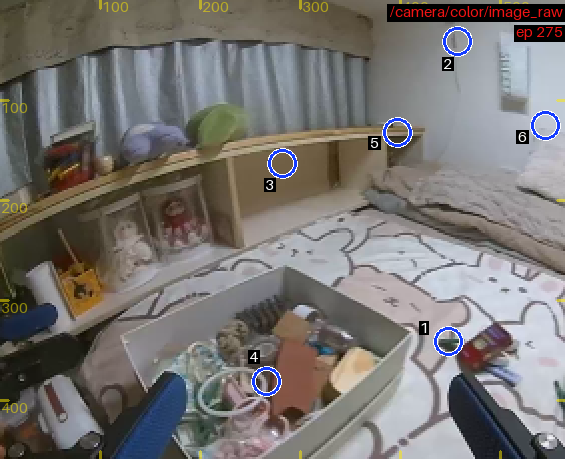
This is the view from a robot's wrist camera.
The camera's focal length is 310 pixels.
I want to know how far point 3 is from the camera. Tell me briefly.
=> Depth: 1184 mm.
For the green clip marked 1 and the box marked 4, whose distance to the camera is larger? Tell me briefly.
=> The green clip, it's more distant.
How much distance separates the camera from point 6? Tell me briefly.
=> 862 mm.
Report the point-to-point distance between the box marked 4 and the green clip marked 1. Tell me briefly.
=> About 345 mm, straight-line.
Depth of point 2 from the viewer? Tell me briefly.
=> Roughly 1036 mm.
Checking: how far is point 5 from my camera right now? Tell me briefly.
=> Its depth is about 1208 mm.
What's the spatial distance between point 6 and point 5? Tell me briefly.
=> About 650 mm.
